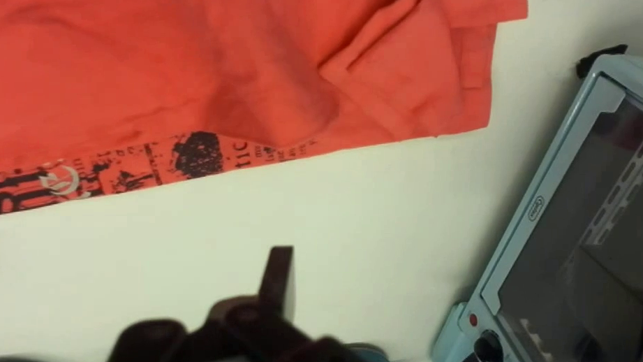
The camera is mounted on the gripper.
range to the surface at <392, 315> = 58.0cm.
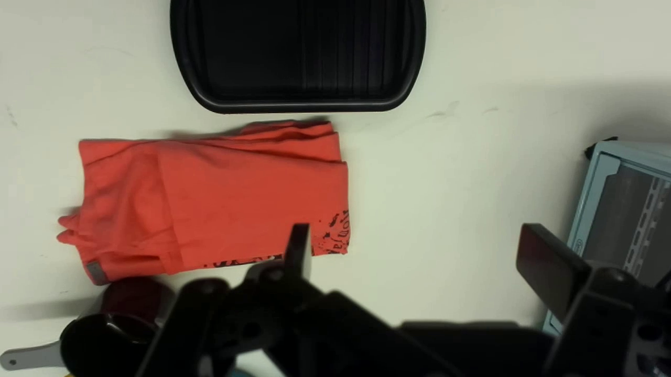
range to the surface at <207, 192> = 43.6cm.
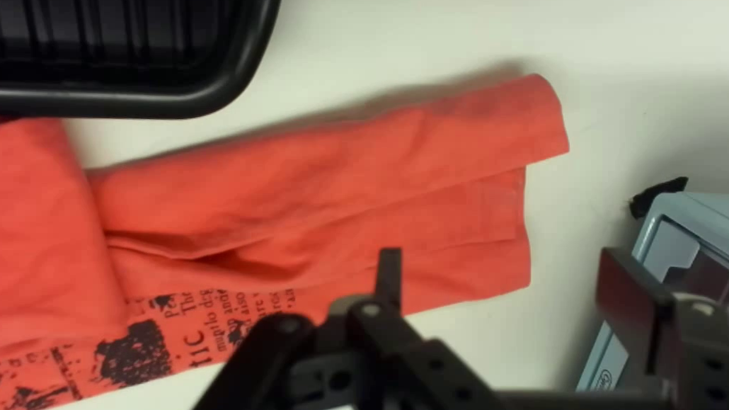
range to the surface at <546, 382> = 40.3cm.
